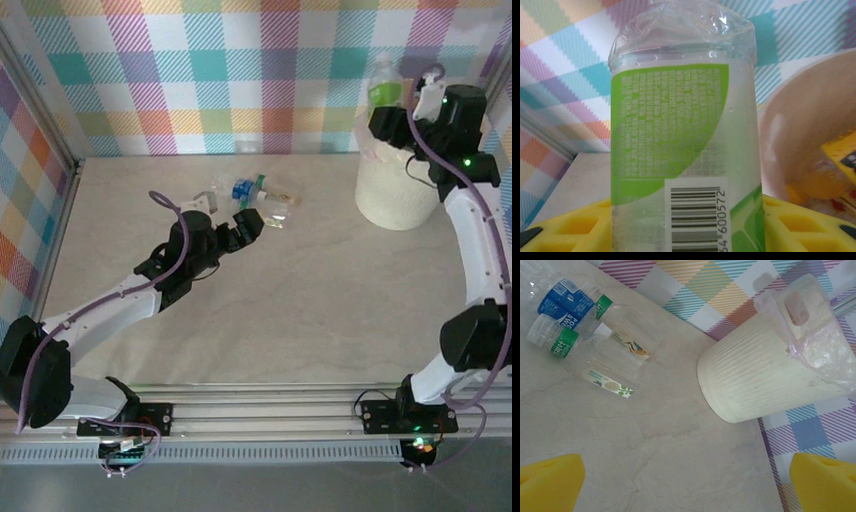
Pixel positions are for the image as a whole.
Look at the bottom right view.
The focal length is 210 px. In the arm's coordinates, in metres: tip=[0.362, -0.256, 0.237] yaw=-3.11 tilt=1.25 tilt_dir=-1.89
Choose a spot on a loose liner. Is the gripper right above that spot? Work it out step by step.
Loose liner: pixel (829, 360)
Going straight down, the gripper lands at: (536, 508)
Offset right in the picture ≈ 0.274 m
Offset up in the picture ≈ 0.209 m
Picture right, in the arm's axes = (cos(yaw), sin(yaw)) = (cos(-3.11), sin(-3.11)) = (-1.000, -0.032)
Picture up, in the arm's axes = (-sin(yaw), cos(yaw)) = (0.032, -1.000)
Move = offset right × picture right + offset up × picture up = 0.274 × (-1.000, -0.032) + 0.209 × (0.032, -1.000) = (-0.267, -0.218) m
Target = tip + move = (0.362, -0.256) + (-0.267, -0.218) = (0.095, -0.474) m
Length of the move = √((-0.267)² + (-0.218)²) = 0.345 m
Lined up (within 0.02 m)? 0.345 ≥ 0.02, so no
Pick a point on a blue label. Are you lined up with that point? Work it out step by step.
Blue label: pixel (564, 299)
Going straight down, the gripper lands at: (536, 508)
Offset right in the picture ≈ -0.073 m, after correcting for the viewing angle (in raw pixels, the point is right of the landing spot)
Offset up in the picture ≈ 0.222 m
Picture right, in the arm's axes = (cos(yaw), sin(yaw)) = (cos(-3.11), sin(-3.11)) = (-1.000, -0.032)
Picture up, in the arm's axes = (-sin(yaw), cos(yaw)) = (0.032, -1.000)
Move = offset right × picture right + offset up × picture up = -0.073 × (-1.000, -0.032) + 0.222 × (0.032, -1.000) = (0.080, -0.220) m
Target = tip + move = (0.362, -0.256) + (0.080, -0.220) = (0.442, -0.476) m
Length of the move = √(0.080² + (-0.220)²) = 0.234 m
Lined up (within 0.02 m)? 0.234 ≥ 0.02, so no
